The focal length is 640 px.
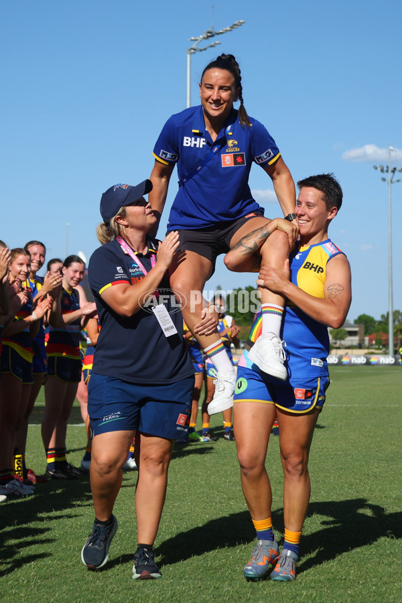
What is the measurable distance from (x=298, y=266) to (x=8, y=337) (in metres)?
3.47

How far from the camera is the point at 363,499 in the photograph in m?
5.81

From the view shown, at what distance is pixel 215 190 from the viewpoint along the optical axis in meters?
4.20

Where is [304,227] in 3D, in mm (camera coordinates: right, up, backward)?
(662, 473, -4082)

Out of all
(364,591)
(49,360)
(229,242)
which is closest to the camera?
(364,591)

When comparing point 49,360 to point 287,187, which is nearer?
point 287,187

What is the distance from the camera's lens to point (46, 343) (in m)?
8.22

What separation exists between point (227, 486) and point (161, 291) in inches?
121

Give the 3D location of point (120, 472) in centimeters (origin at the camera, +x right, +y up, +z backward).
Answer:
(-50, -105, -395)

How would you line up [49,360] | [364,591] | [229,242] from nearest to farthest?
[364,591] < [229,242] < [49,360]

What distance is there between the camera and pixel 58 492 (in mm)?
6301

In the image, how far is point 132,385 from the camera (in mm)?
3926

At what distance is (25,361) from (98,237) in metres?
2.46

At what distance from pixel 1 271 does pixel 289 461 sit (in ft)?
9.19

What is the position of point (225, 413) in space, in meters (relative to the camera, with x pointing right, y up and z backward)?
(0.39, -1.80, -10.29)

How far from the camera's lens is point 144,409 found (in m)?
3.97

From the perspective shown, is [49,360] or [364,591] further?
[49,360]

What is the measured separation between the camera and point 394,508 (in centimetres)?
544

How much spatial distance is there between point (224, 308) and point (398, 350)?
5329cm

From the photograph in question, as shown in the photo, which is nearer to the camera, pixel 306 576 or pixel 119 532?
pixel 306 576

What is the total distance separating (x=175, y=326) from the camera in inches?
159

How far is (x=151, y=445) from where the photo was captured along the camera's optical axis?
13.1ft

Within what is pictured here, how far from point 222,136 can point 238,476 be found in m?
4.08
